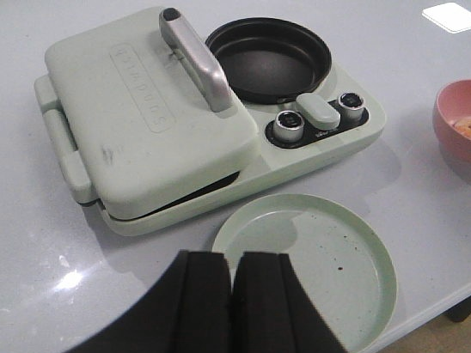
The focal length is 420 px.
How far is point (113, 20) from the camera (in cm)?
71.9
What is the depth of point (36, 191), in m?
0.492
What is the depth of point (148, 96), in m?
0.435
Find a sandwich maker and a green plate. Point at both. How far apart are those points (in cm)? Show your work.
Sandwich maker: at (158, 145), depth ≈ 40.1 cm
Green plate: at (341, 262), depth ≈ 44.5 cm
Gap across the image ≈ 22.0 cm
Depth gap = 44.5 - 40.1 = 4.4 cm
Total distance = sqrt(gap across the image^2 + depth gap^2) = sqrt(22.0^2 + 4.4^2) = 22.4 cm
